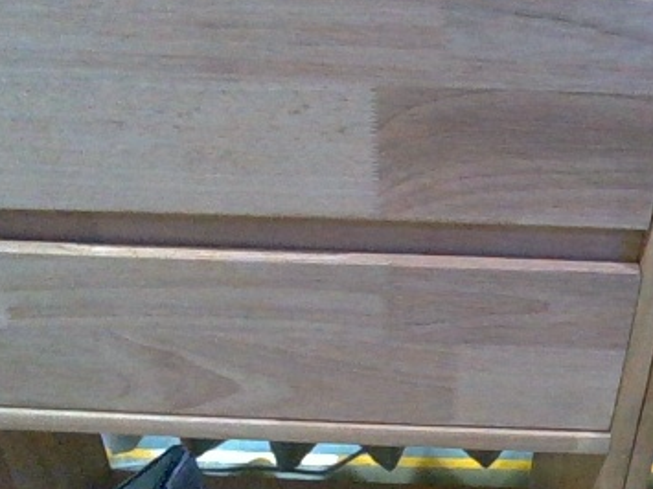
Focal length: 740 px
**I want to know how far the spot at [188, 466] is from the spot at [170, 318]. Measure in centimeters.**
Close to 40.6 cm.

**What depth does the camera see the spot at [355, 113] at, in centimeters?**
It's roughly 41.3 cm from the lens.

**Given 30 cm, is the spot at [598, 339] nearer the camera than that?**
nope

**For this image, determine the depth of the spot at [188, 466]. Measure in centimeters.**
The camera is 9.9 cm from the spot at [188, 466].

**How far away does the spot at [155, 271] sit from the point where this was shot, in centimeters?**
48.0 cm, roughly.

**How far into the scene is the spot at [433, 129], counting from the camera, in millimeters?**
Roughly 410 mm from the viewpoint.

